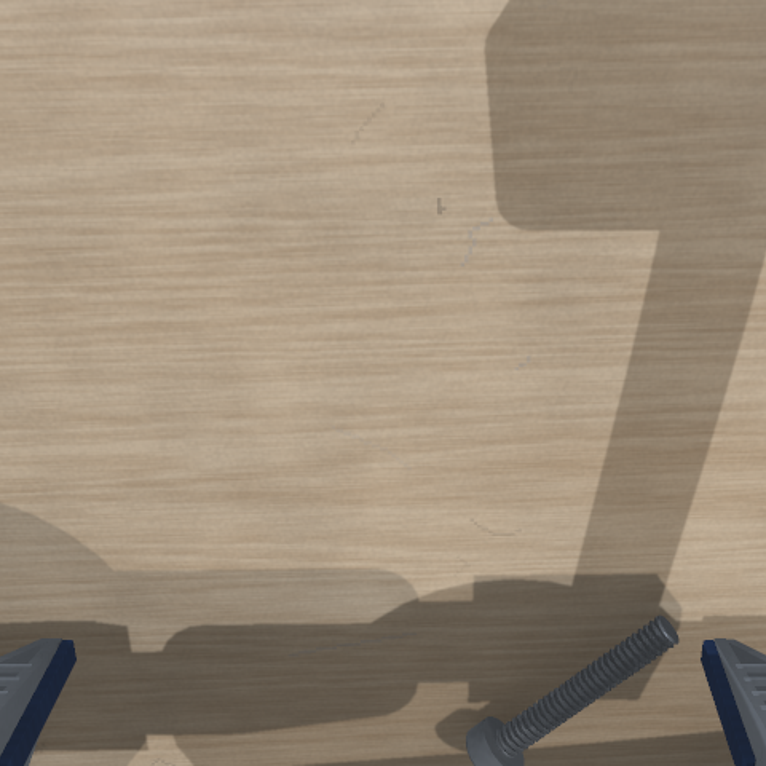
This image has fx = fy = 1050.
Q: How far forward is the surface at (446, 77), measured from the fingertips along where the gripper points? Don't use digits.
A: Six millimetres.
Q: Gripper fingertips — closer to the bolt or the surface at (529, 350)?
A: The bolt.
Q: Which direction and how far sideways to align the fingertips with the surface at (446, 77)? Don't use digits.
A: Right: ten millimetres.
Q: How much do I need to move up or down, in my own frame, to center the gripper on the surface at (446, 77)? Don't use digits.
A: Up: ninety-three millimetres.
